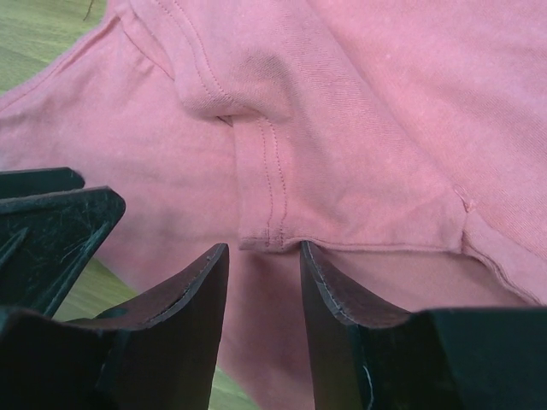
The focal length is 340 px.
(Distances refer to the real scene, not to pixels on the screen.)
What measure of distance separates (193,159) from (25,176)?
0.299 feet

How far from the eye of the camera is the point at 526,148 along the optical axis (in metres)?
0.139

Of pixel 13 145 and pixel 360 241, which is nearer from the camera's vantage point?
pixel 360 241

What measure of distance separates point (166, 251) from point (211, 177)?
0.046m

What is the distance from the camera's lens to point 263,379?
0.514ft

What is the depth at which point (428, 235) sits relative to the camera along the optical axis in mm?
129

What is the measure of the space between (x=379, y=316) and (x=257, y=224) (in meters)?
0.089

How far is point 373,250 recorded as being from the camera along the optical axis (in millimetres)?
138

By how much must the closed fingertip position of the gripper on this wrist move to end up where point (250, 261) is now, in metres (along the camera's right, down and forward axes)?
(-0.006, 0.007, 0.012)

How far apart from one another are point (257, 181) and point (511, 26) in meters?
0.129

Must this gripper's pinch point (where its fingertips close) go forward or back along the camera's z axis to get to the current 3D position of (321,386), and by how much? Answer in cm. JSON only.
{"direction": "back", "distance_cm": 6.4}

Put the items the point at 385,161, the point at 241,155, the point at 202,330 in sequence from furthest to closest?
the point at 241,155 > the point at 385,161 > the point at 202,330

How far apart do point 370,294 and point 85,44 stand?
0.204m

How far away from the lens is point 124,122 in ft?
0.617

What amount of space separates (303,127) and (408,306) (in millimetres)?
86

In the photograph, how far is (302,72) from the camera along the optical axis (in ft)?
0.431

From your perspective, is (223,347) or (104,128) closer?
(223,347)

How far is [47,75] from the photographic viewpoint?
0.197 metres

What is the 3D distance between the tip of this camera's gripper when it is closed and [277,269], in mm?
15

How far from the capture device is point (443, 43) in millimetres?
151

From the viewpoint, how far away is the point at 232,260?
0.539 feet

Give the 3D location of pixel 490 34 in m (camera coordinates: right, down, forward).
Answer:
(0.094, -0.076, 0.146)

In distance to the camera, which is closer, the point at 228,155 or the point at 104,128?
the point at 228,155

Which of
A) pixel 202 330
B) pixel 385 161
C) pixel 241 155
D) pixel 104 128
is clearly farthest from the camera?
pixel 104 128

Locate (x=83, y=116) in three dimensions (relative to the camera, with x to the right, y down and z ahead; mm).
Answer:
(-112, -53, 195)

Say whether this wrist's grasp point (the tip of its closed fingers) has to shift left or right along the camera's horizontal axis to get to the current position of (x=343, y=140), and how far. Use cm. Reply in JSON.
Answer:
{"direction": "right", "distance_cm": 3.2}

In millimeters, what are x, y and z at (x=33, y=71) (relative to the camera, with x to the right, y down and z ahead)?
(-161, -91, 223)
